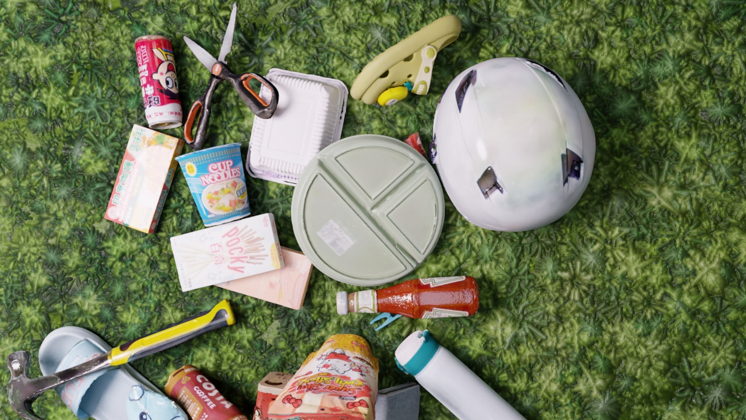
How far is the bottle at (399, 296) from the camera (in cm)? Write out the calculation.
Opposite edges: (336, 303), (478, 295)
Real size ~ 20.9 cm
Apparent size = sqrt((478 - 336)**2 + (303 - 295)**2) = 142 px
Focal length ~ 530 px
Distance from the camera = focal length * real size / apparent size = 530 * 20.9 / 142 = 78.0 cm
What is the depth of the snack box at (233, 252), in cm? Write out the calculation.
Opposite edges: (175, 265), (278, 239)
Real size ~ 15.9 cm
Apparent size = sqrt((278 - 175)**2 + (265 - 239)**2) = 106 px
Distance from the camera = focal length * real size / apparent size = 530 * 15.9 / 106 = 79.5 cm
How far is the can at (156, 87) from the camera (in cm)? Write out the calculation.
Opposite edges: (151, 34), (167, 128)
Real size ~ 14.6 cm
Apparent size = sqrt((167 - 151)**2 + (128 - 34)**2) = 95 px
Distance from the camera = focal length * real size / apparent size = 530 * 14.6 / 95 = 81.5 cm
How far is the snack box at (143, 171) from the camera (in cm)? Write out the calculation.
Opposite edges: (160, 132), (129, 227)
Real size ~ 15.7 cm
Apparent size = sqrt((160 - 129)**2 + (227 - 132)**2) = 100 px
Distance from the camera = focal length * real size / apparent size = 530 * 15.7 / 100 = 83.2 cm
